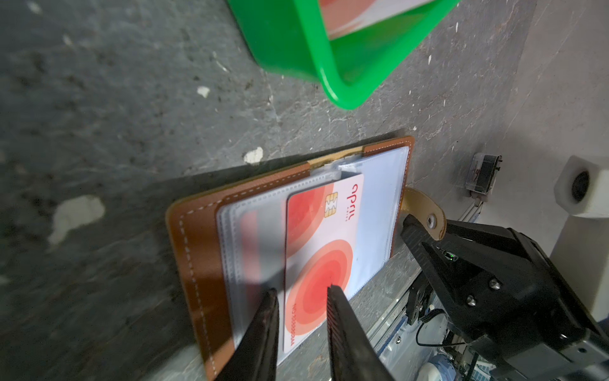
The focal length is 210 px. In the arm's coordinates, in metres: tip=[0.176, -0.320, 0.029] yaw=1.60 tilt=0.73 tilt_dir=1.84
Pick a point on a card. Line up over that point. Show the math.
Card: pixel (321, 260)
Where the gripper would land: (289, 291)
Gap right in the image ≈ 0.022 m
Gap up in the image ≈ 0.005 m
Image right, in the arm's axes = (cos(yaw), sin(yaw)) = (cos(1.60), sin(1.60)) = (-0.029, 1.000)
Image up, in the arm's axes = (-sin(yaw), cos(yaw)) = (-1.000, -0.029)
Move = gap right × image right + gap up × image up = 0.022 × (-0.029, 1.000) + 0.005 × (-1.000, -0.029) = (-0.006, 0.022) m
Target = tip + move = (0.176, -0.320) + (-0.006, 0.022) = (0.170, -0.298) m
Distance to move = √((-0.006)² + 0.022²) = 0.023 m
Lined up already (within 0.02 m)? 0.023 ≥ 0.02, so no
